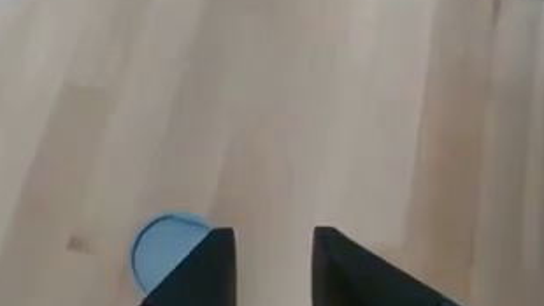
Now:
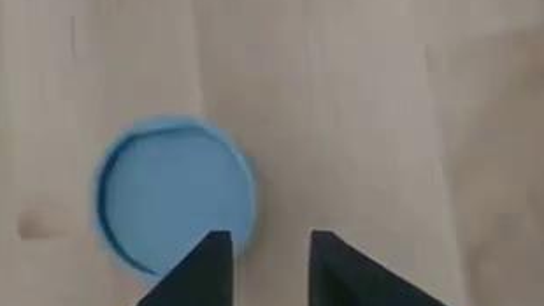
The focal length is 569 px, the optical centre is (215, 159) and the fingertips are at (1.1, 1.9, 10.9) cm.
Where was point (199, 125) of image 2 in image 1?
[204, 224]
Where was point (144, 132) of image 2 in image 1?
[176, 215]
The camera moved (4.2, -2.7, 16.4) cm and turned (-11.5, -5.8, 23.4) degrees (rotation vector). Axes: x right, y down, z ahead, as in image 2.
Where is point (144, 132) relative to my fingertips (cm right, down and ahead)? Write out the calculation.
Same point in image 1: (176, 215)
Lens distortion: small
Without the rotation = (176, 215) rotated by (11.5, 5.8, -23.4) degrees = (235, 103)
Disparity in x = 235 − 144 = 91 px
Pixels from centre = 235 − 215 = 20 px
Depth = (focal length × move right − pixels from centre × move ahead) ÷ disparity = (569 × 4.2 − 20 × 16.4) ÷ 91 = (2389.8 − 328) ÷ 91 = 2061.8 ÷ 91 = 22.7 cm
Right of the camera = (x − centre x) × depth ÷ focal length = (144 − 215) × 22.7 ÷ 569 = -2.8 cm
Down from the camera = (y − centre y) × depth ÷ focal length = (132 − 159) × 22.7 ÷ 569 = -1.1 cm
From the fingertips = (right, down, depth) − fingertips = (-2.8, -1.1, 22.7) − (1.1, 1.9, 10.9) = (-3.9, -3.0, 11.8) cm
Between the fingers? no
